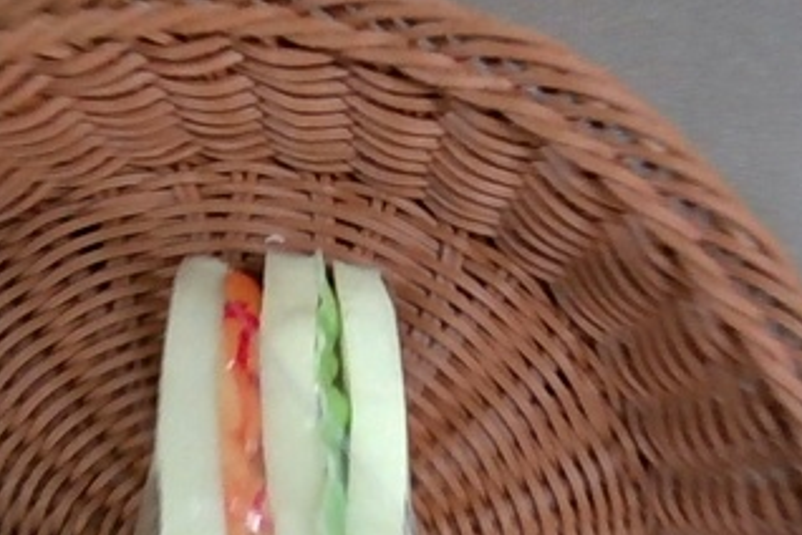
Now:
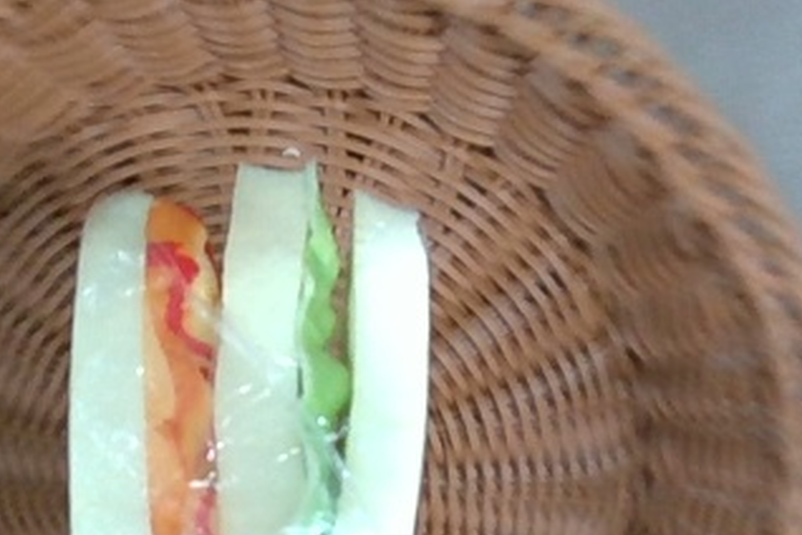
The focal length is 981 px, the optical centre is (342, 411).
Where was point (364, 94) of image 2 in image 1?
[354, 178]
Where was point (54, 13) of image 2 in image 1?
[14, 88]
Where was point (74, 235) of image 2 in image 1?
[37, 324]
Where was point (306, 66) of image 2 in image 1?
[292, 148]
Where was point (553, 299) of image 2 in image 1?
[558, 399]
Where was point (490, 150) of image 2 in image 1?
[492, 239]
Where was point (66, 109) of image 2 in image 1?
[29, 190]
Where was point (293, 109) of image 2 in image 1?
[277, 193]
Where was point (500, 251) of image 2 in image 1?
[501, 348]
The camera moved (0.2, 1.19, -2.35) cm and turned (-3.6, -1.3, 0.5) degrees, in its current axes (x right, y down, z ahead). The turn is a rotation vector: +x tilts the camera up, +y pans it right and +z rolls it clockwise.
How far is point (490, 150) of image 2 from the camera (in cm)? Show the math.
Same point in image 1: (492, 239)
Lens distortion: small
Corrected for the turn = (492, 239) rotated by (3.6, 1.3, -0.5) degrees = (515, 172)
Parallax in x = 515 - 490 = 25 px
Pixels from centre = 515 - 342 = 173 px
Depth = (focal length · move right - pixels from centre · move ahead) / parallax = (981 · 0.2 - 173 · (-2.35)) / 25 = (196.2 - (-406.55)) / 25 = 602.75 / 25 = 24.1 cm
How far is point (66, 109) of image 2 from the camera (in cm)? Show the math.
Same point in image 1: (29, 190)
Lens distortion: small
Corrected for the turn = (29, 190) rotated by (3.6, 1.3, -0.5) degrees = (46, 129)
Parallax in x = 46 - 66 = -20 px
Pixels from centre = 46 - 342 = -296 px
Depth = (focal length · move right - pixels from centre · move ahead) / parallax = (981 · 0.2 - (-296) · (-2.35)) / (-20) = (196.2 - 695.6) / (-20) = -499.4 / (-20) = 25.0 cm
